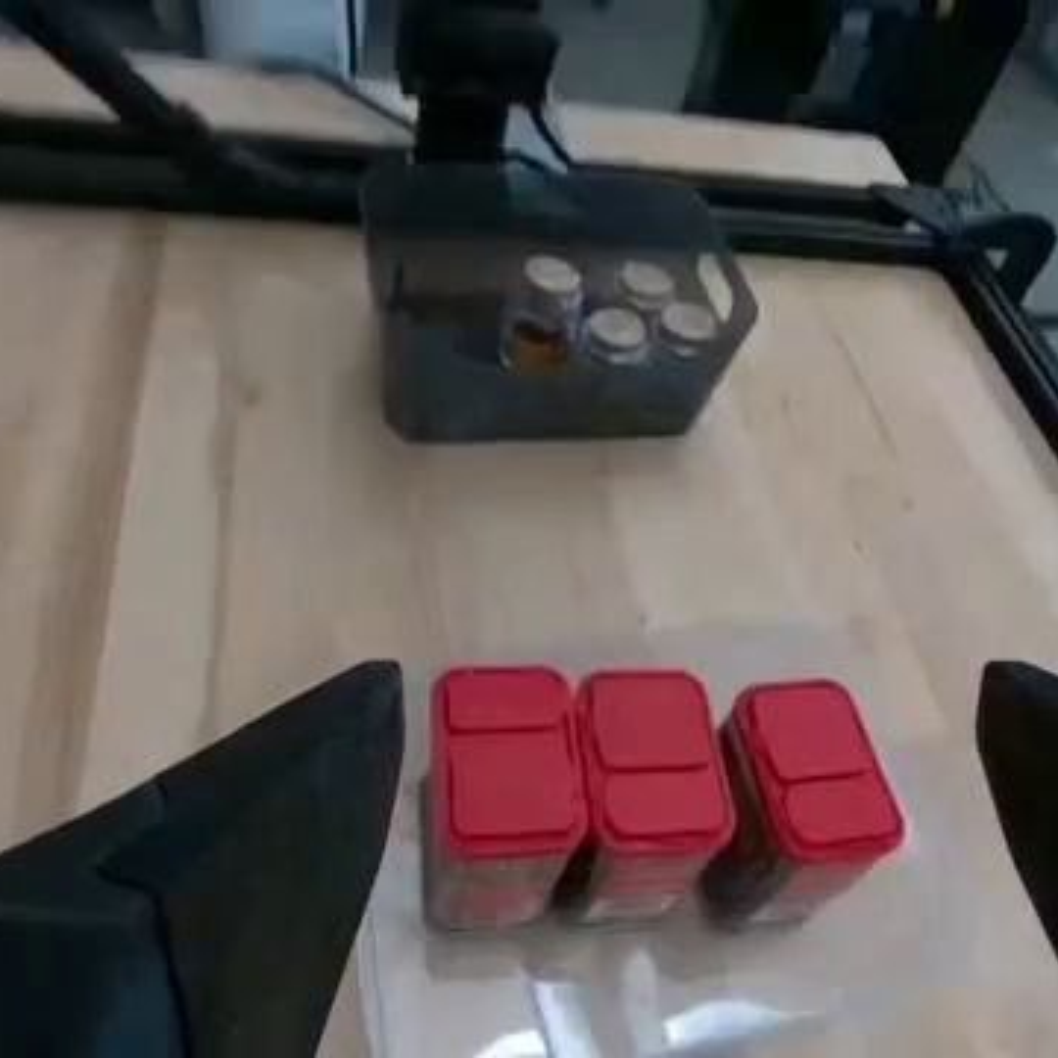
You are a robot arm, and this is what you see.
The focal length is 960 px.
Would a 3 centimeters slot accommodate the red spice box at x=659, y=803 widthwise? no
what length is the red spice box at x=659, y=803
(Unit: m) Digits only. 0.090
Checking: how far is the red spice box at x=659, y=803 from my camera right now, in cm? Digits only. 30.5
